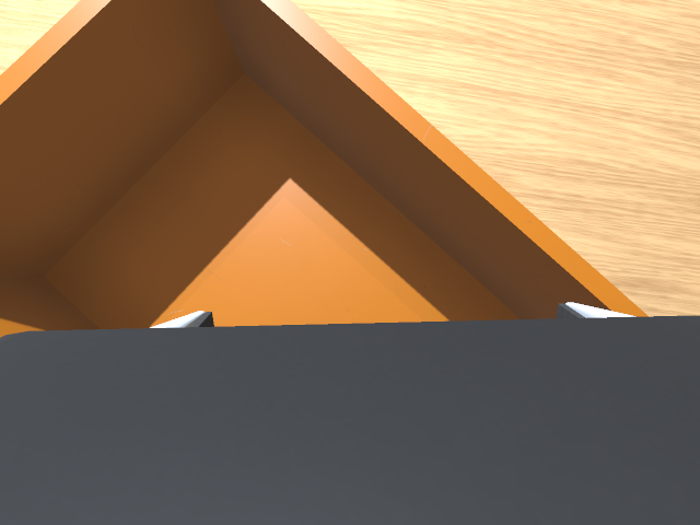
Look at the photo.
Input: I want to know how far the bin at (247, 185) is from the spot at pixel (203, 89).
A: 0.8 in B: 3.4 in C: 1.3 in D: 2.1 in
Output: D
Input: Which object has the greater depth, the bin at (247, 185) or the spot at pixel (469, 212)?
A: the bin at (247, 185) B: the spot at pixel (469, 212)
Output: A
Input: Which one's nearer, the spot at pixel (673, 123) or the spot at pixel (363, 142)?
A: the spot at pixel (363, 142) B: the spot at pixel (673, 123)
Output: A
